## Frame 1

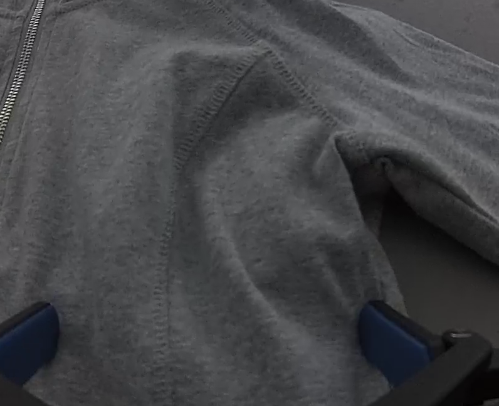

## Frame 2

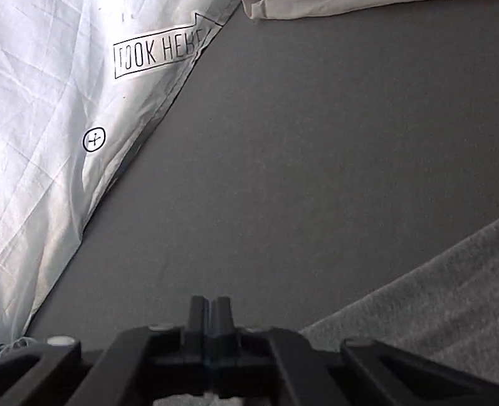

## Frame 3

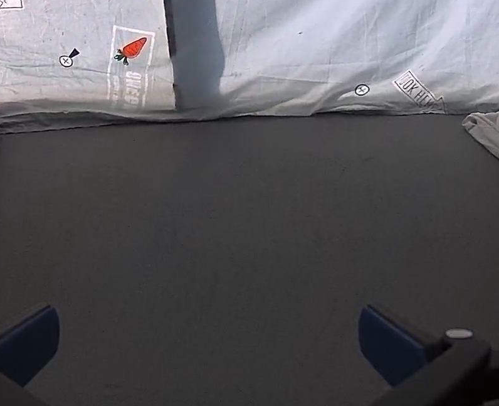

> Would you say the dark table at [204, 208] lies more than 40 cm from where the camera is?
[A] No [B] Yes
B
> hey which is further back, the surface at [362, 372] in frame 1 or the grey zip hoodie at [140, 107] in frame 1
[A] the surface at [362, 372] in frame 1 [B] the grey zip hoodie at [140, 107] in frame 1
B
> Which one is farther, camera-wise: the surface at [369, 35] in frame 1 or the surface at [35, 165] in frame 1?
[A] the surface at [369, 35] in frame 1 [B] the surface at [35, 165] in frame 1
A
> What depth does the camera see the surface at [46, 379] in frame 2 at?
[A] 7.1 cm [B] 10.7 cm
A
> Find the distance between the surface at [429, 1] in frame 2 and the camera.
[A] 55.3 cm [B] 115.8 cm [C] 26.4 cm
C
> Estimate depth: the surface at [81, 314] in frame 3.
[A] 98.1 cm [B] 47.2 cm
B
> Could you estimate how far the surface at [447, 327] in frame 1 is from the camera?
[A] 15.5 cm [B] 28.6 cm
A
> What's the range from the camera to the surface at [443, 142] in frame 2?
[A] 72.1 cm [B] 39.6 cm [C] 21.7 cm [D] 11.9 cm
C
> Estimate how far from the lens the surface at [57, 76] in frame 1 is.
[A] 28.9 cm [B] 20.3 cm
B
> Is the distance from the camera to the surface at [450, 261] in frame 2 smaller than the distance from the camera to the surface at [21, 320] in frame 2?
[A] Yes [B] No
A
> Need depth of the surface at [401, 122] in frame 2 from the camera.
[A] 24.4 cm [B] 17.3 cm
A
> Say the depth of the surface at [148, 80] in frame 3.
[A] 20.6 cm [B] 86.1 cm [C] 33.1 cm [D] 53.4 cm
B
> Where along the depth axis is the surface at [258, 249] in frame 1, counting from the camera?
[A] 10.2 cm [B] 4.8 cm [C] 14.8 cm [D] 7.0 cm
C
